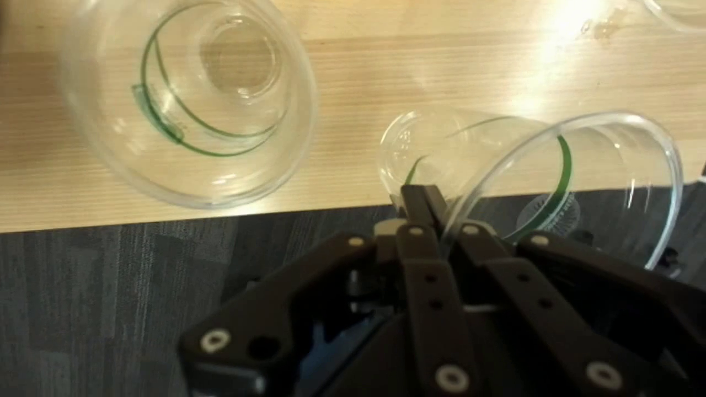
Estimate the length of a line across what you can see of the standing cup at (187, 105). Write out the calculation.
True size ≈ 16.9 cm
Edges: (68, 105), (314, 105)
Apparent size = 314 - 68 = 246 px
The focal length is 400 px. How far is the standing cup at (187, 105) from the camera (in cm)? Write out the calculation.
Depth = focal length × true size / apparent size = 400 × 16.9 / 246 = 27.5 cm
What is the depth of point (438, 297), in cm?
8.8
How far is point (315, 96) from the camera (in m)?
0.29
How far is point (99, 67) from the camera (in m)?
0.27
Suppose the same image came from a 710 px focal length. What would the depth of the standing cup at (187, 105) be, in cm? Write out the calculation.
Depth = focal length × true size / apparent size = 710 × 16.9 / 246 = 48.8 cm
